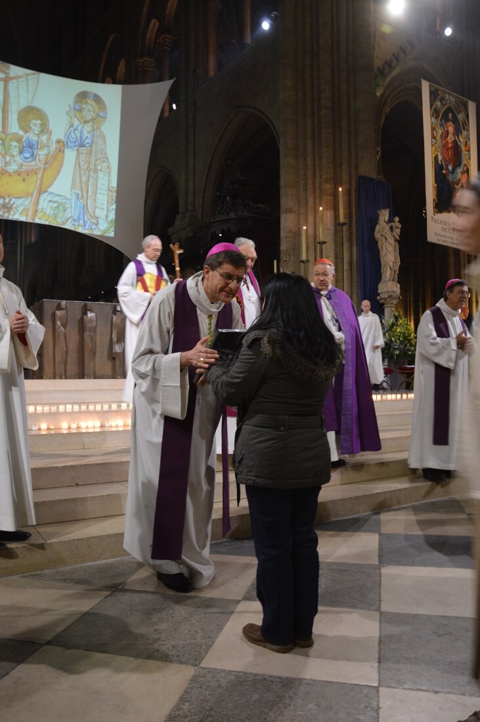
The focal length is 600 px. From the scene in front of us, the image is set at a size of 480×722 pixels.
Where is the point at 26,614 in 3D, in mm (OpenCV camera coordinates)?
(-956, 1134, 2680)

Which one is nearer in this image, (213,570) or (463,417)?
(463,417)

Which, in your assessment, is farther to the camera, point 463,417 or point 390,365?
point 390,365

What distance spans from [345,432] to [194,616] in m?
2.59

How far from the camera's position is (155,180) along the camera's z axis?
22.5 m

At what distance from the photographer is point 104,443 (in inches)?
216

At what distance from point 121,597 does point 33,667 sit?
728 mm

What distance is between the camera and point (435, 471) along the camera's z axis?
16.6 feet

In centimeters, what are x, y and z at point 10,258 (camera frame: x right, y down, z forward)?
(-1211, -541, 3152)

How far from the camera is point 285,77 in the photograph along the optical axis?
560 inches

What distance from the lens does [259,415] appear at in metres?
2.35

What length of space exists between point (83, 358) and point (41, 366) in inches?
21.9

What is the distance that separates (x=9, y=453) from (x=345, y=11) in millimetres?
14297

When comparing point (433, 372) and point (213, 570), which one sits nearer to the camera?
point (213, 570)

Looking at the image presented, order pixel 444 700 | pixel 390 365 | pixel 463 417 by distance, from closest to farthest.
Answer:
pixel 463 417
pixel 444 700
pixel 390 365

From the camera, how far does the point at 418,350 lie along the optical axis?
508 centimetres

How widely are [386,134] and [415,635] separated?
2150 cm

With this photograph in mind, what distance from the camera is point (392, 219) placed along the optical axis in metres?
14.6

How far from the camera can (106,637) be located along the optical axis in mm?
2439

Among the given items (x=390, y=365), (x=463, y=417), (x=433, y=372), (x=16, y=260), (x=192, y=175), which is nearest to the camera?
(x=463, y=417)

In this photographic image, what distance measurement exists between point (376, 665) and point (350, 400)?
2.92m

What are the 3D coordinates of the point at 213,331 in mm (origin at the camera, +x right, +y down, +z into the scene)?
(-142, -154, 3148)

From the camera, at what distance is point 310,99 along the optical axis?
14.3 meters
